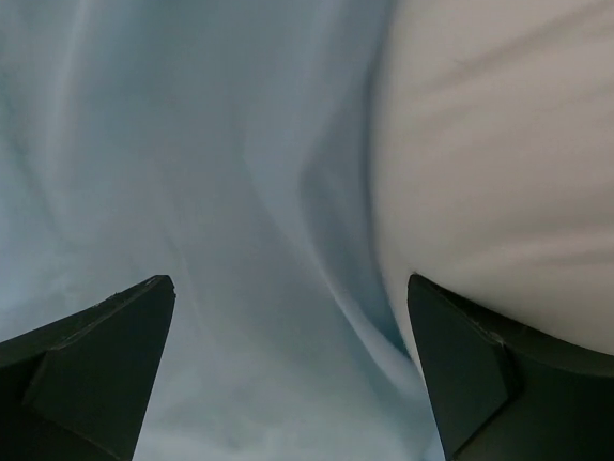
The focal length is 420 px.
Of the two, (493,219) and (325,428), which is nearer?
(493,219)

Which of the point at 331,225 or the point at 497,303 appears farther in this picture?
the point at 331,225

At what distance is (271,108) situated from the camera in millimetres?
160

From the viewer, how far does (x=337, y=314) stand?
7.20 inches

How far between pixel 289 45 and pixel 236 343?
12.6 cm

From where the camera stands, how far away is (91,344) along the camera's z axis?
9.3 cm

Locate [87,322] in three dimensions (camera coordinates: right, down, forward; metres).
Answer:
(-0.052, 0.022, 0.098)

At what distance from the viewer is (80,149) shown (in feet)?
0.567

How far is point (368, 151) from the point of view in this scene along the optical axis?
152mm

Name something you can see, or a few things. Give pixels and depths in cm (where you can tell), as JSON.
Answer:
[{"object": "pillow", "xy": [513, 147]}, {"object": "blue pillowcase fabric", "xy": [172, 168], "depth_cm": 17.4}]

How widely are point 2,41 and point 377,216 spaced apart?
0.163 metres

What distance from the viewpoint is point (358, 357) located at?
0.187 meters

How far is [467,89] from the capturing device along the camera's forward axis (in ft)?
0.387

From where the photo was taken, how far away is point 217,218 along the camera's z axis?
6.93 inches

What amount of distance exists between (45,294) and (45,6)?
0.116 m

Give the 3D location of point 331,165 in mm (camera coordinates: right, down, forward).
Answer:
(9, -25, 159)

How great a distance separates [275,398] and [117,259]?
0.311 ft
